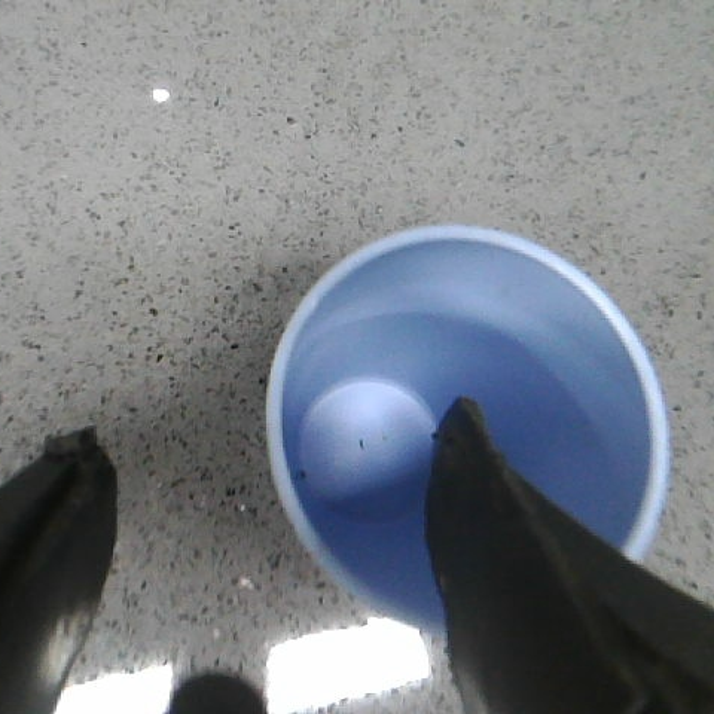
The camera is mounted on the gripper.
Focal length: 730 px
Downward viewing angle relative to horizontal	75 deg
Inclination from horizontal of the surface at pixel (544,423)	81 deg
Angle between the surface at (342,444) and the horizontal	1 deg
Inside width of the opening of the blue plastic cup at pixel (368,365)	7.1 centimeters
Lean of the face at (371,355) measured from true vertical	7 deg
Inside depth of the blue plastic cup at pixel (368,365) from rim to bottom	10.7 centimeters
